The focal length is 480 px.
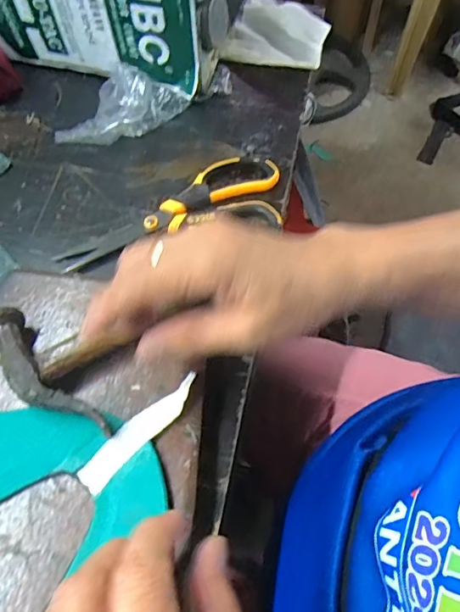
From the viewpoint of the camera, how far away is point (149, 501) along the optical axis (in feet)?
0.93

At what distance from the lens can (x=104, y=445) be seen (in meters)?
0.30

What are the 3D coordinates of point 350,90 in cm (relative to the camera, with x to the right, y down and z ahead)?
(39.8, -71.0, 156.9)

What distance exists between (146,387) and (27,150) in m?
0.28

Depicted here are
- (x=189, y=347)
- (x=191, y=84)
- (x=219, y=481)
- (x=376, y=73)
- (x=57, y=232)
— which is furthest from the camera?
(x=376, y=73)

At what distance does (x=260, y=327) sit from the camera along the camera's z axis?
242mm

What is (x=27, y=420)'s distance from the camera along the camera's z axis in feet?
1.02

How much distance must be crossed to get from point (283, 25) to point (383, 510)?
0.51 meters

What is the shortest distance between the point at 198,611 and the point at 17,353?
199 millimetres

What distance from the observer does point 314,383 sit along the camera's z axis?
495mm

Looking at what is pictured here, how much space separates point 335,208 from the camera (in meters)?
1.28

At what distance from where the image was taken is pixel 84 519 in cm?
28.4

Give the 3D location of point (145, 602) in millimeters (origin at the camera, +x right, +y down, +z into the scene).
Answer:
(-27, 95, 154)

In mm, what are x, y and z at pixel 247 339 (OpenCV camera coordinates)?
(9, 17, 244)

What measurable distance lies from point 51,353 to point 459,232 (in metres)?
0.27

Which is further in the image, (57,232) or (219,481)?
(57,232)

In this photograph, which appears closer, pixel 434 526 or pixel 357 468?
pixel 434 526

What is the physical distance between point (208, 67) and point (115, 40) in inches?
3.96

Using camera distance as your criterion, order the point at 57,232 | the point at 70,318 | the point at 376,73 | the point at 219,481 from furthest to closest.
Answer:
the point at 376,73
the point at 57,232
the point at 70,318
the point at 219,481

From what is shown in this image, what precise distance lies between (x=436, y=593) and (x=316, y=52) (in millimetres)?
508

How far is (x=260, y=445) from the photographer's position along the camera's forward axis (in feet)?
1.79

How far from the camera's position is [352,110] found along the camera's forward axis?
5.025 ft

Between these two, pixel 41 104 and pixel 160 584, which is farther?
pixel 41 104
